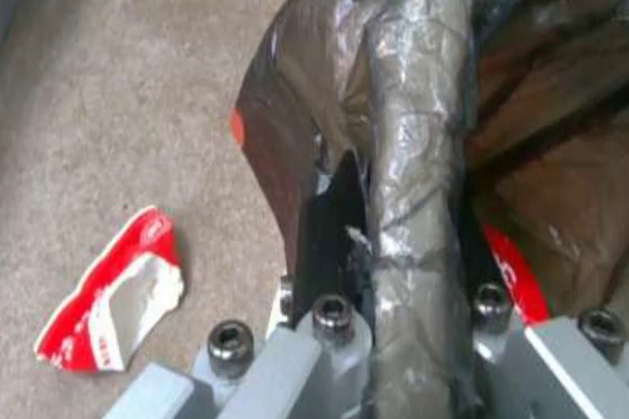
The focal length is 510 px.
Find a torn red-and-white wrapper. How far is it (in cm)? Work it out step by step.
Location: (130, 288)
Edges: (85, 272), (152, 327)
Size in the image = √((152 - 85)² + (327 - 272)²) = 87 px
Real size ≈ 8.8 cm
Depth = focal length · real size / size in the image = 510 · 8.8 / 87 = 51.6 cm
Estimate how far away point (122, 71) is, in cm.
71.4
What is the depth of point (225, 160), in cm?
63.7
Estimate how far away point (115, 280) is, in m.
0.483
